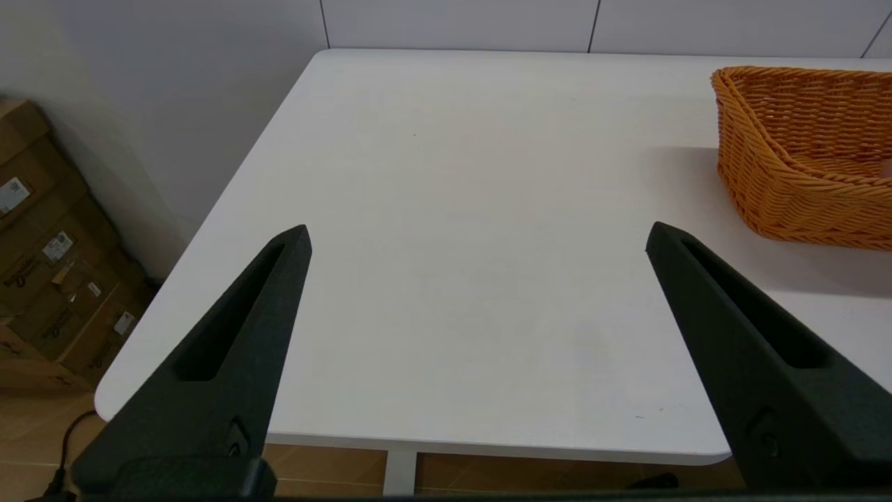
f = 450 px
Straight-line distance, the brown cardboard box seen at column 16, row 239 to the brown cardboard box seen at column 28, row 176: 0.11 meters.
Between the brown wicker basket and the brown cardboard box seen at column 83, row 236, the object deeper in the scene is the brown cardboard box.
